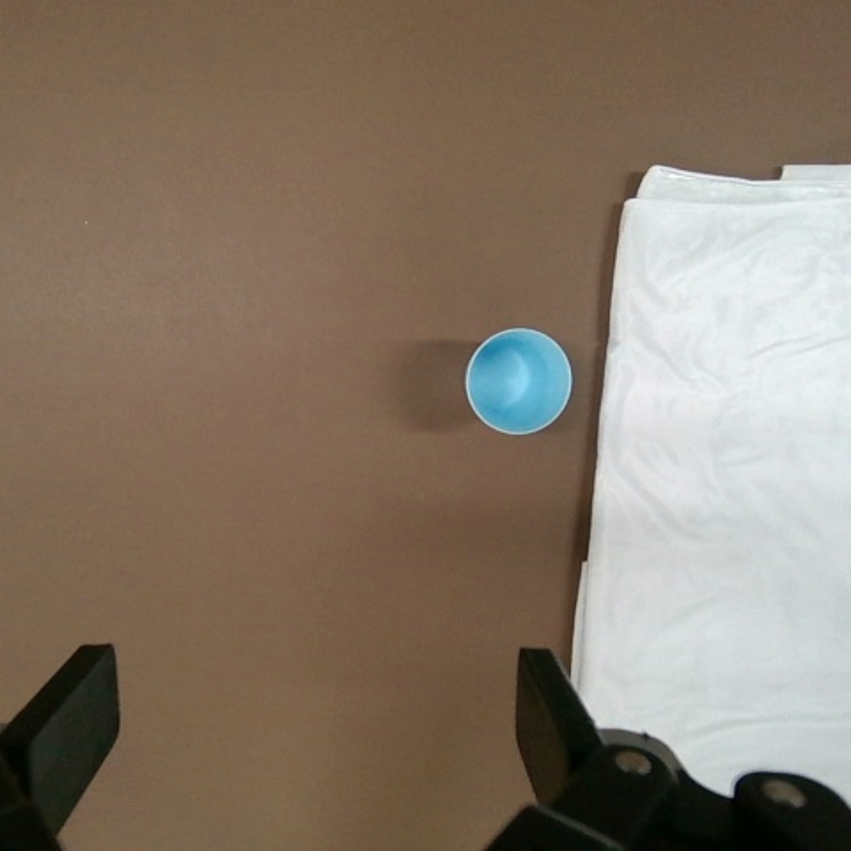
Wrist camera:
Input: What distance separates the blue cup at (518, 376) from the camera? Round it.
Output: Approximately 57 cm.
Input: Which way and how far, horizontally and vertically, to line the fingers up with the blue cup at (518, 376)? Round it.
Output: You'd go 14 cm right and 7 cm up.
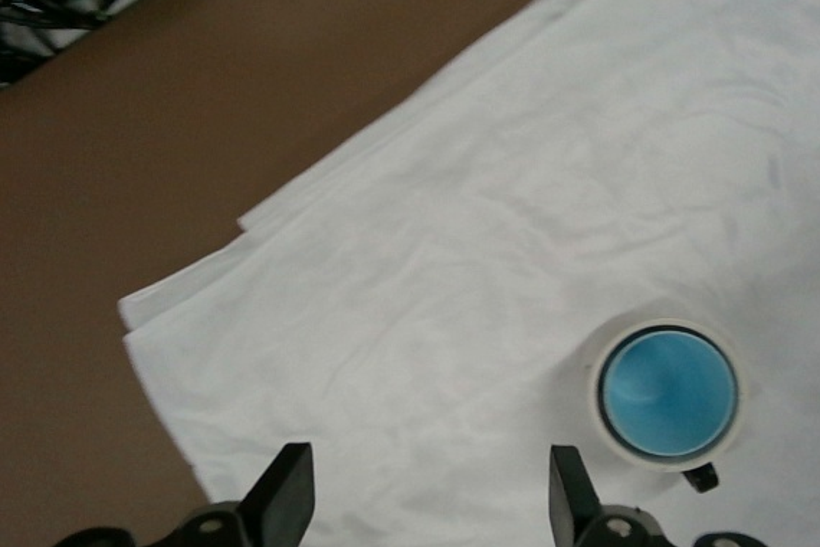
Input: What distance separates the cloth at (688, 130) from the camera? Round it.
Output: Approximately 42 cm.
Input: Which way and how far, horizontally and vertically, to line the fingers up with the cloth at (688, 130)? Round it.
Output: You'd go 18 cm right and 15 cm up.
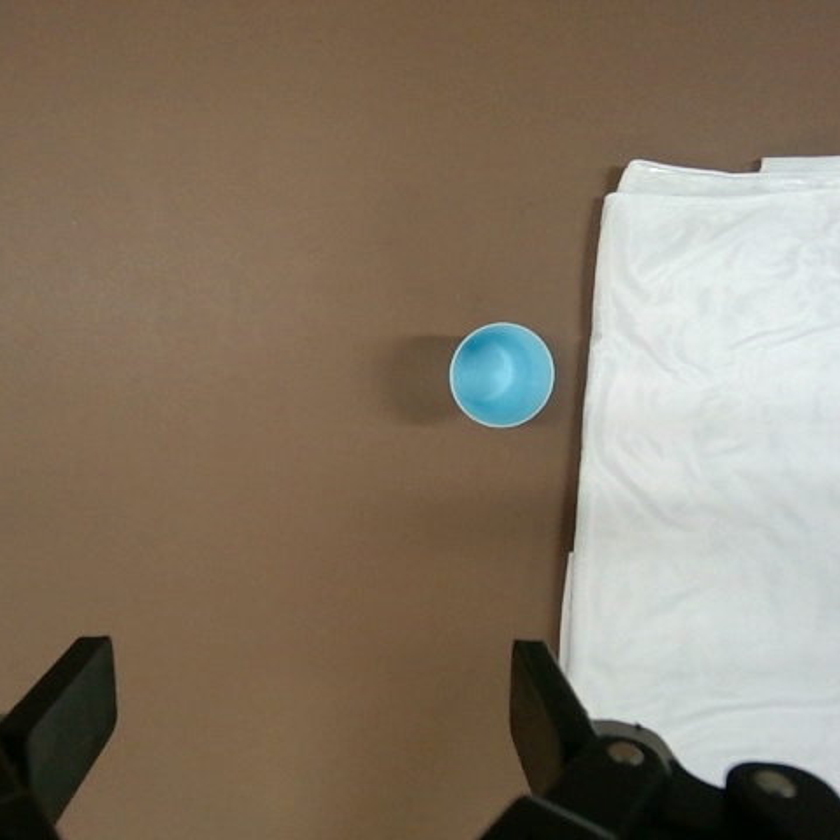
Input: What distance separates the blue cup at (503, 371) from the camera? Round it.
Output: Approximately 57 cm.
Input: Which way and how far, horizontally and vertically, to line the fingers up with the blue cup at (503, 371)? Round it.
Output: You'd go 13 cm right and 7 cm up.
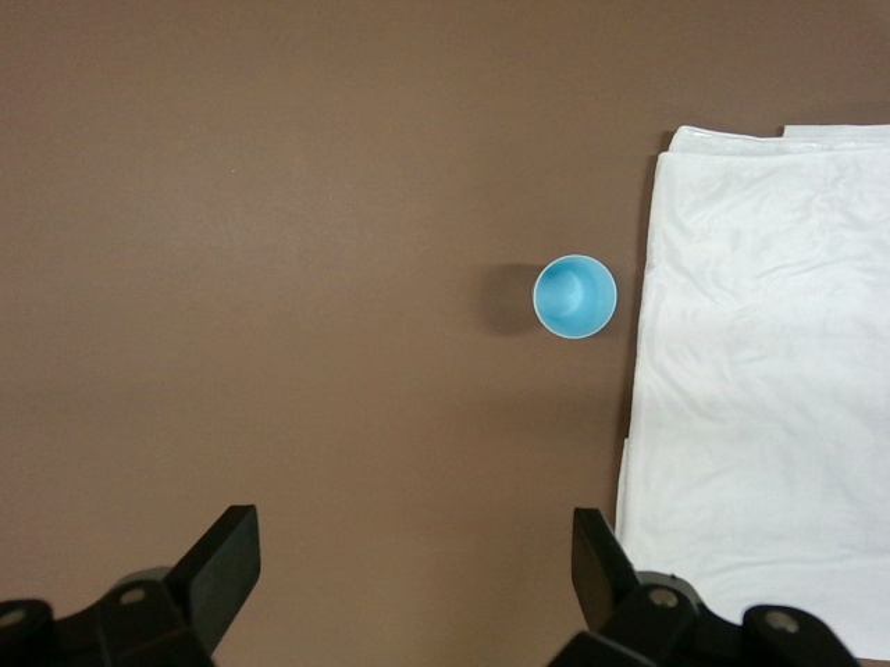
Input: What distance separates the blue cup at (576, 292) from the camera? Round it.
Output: Approximately 57 cm.
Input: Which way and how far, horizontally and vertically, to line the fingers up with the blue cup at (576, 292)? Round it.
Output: You'd go 14 cm right and 8 cm up.
